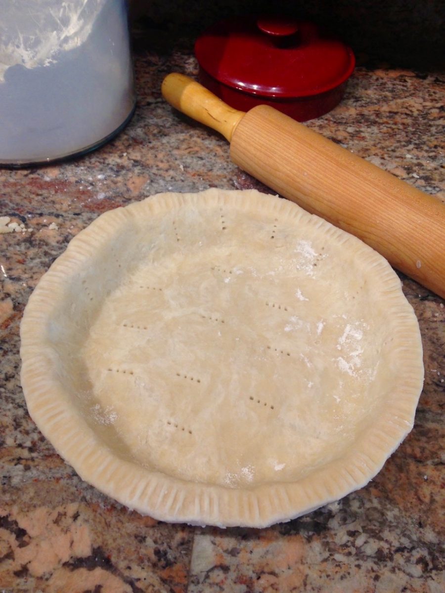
distance camera to the red lid (metres) ... 0.707
the rolling pin handle depth value (metres) ... 0.699
true length of the red lid (metres) ... 0.150
the rolling pin handle breadth (metres) ... 0.029
the unbaked pie crust at (222, 358) real width (metres) ... 0.244
more remote of the unbaked pie crust at (222, 358) and the lid knob ... lid knob
